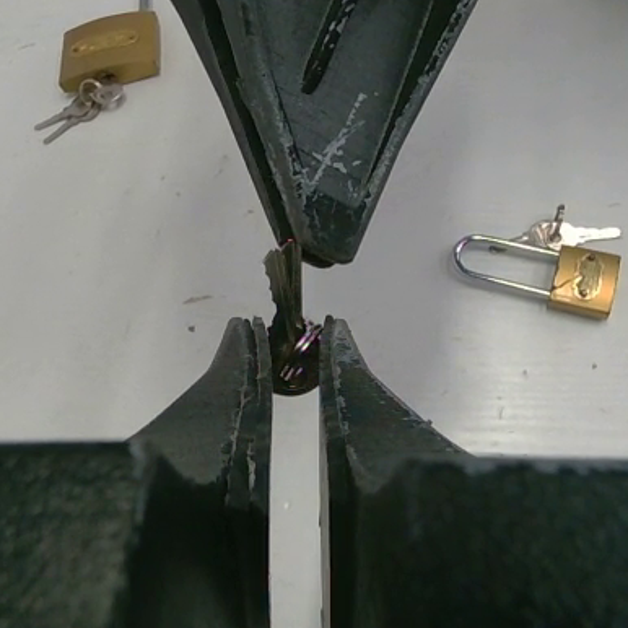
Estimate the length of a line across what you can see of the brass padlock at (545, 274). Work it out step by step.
Physical size ≈ 7.3 cm
Edges: (455, 256), (616, 288)
Size in pixels = √((616 − 455)² + (288 − 256)²) = 164 px
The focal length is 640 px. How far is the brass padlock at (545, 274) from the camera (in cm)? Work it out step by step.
Distance from the camera = focal length × physical size ÷ size in pixels = 640 × 7.3 ÷ 164 = 28.5 cm
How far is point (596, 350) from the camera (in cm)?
27.8
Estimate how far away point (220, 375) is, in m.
0.107
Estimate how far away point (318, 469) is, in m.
0.281
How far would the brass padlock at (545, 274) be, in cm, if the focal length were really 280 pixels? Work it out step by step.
Distance from the camera = focal length × physical size ÷ size in pixels = 280 × 7.3 ÷ 164 = 12.5 cm
